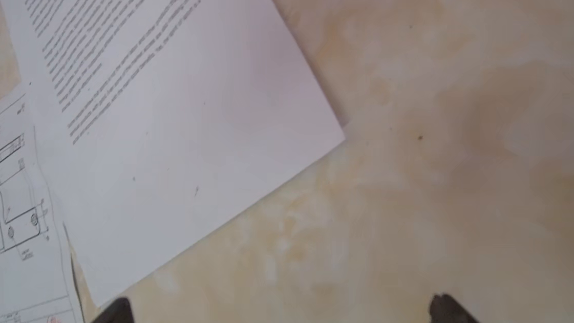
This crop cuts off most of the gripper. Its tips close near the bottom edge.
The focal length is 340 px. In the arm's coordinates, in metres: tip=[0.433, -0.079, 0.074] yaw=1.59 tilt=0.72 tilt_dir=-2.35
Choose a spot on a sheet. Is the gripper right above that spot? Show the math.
Sheet: pixel (182, 111)
Where the gripper would land: (349, 250)
Gap right in the image ≈ -0.096 m
Gap up in the image ≈ 0.057 m
Image right, in the arm's axes = (cos(yaw), sin(yaw)) = (cos(1.59), sin(1.59)) = (-0.019, 1.000)
Image up, in the arm's axes = (-sin(yaw), cos(yaw)) = (-1.000, -0.019)
Move = gap right · image right + gap up · image up = -0.096 · (-0.019, 1.000) + 0.057 · (-1.000, -0.019) = (-0.055, -0.097) m
Goal = tip + move = (0.433, -0.079) + (-0.055, -0.097) = (0.378, -0.176) m
Distance to move = √((-0.055)² + (-0.097)²) = 0.112 m
Lined up (within 0.02 m)? 0.112 ≥ 0.02, so no
